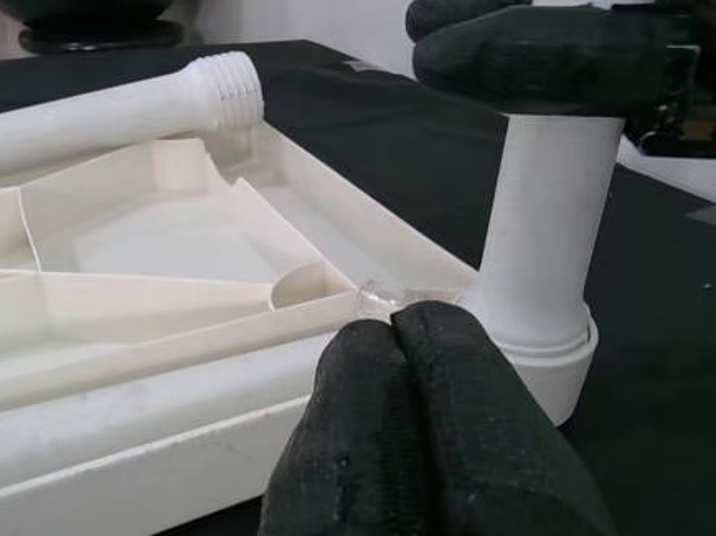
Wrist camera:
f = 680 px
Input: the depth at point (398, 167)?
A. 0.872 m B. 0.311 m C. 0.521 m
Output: C
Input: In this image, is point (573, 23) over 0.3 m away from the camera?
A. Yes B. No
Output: B
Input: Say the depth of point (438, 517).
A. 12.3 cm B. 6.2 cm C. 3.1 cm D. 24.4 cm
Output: B
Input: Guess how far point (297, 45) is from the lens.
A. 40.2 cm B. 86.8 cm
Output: B
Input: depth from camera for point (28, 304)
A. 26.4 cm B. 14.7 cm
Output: A
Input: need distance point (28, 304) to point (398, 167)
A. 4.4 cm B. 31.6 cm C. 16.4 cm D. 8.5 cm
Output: B
